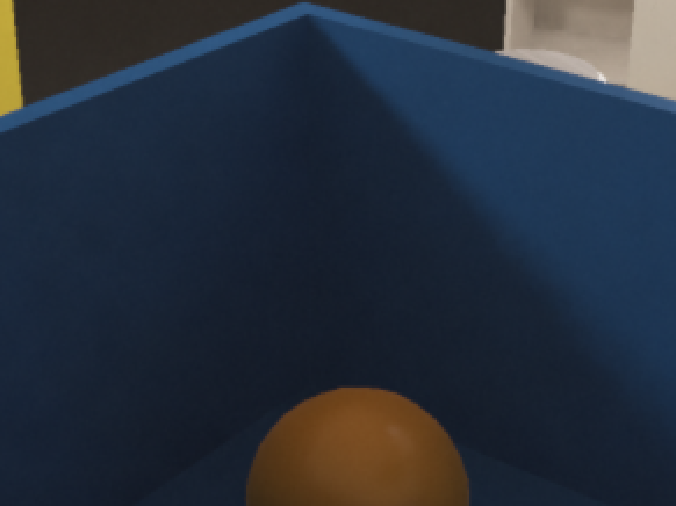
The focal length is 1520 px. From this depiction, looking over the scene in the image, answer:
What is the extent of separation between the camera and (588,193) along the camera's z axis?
53.5 cm

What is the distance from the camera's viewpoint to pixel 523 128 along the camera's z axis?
1.779ft

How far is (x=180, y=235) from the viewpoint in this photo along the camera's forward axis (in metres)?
0.56

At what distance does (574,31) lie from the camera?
2.55m

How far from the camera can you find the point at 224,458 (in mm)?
615

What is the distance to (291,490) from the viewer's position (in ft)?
1.63

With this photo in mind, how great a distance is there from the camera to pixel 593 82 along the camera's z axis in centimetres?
52.5

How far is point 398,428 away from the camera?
503 mm
